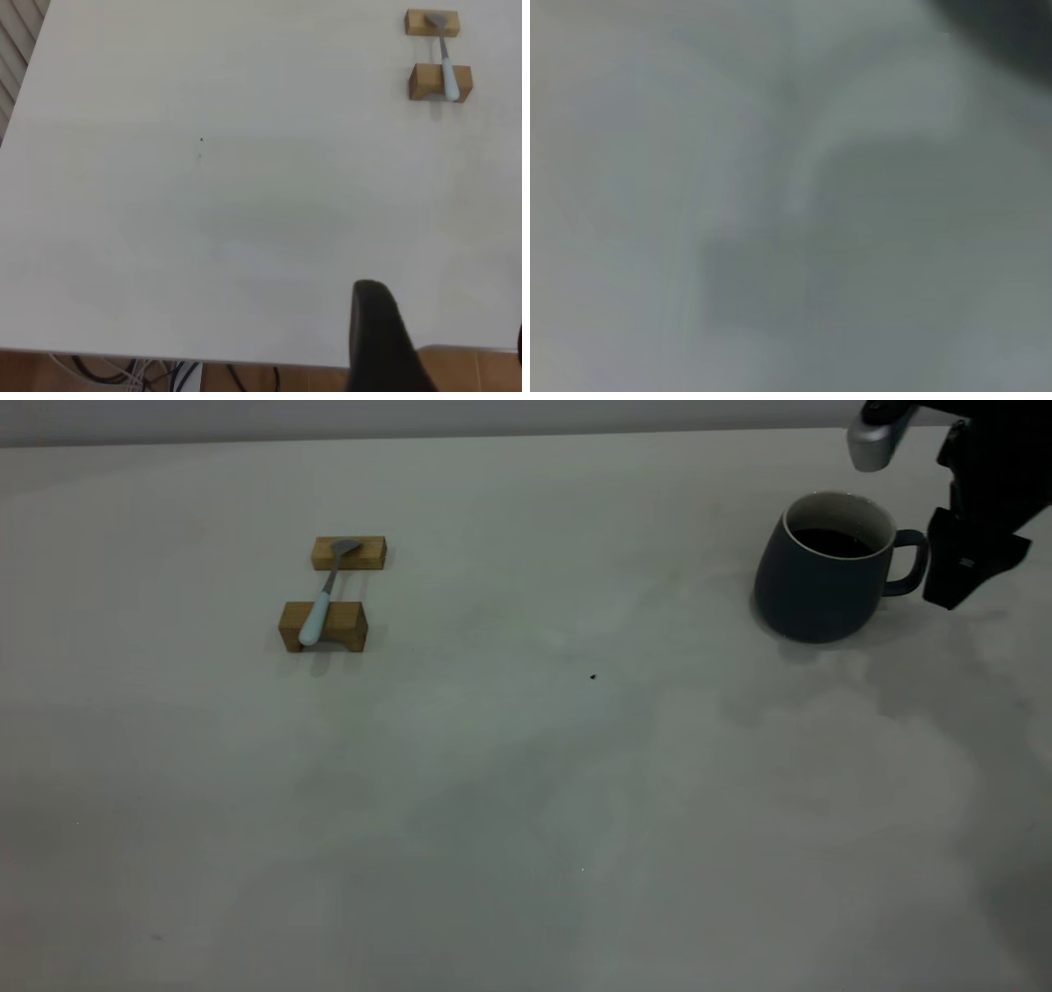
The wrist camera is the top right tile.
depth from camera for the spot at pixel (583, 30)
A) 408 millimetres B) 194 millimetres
B
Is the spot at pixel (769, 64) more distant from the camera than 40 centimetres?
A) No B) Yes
A
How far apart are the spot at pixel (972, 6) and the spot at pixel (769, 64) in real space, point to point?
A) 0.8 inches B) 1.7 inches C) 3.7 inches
B
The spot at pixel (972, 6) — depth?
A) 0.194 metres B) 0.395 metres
A
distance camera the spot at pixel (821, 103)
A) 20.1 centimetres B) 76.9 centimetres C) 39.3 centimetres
A
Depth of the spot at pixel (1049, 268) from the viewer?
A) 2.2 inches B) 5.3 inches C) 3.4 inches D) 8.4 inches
D
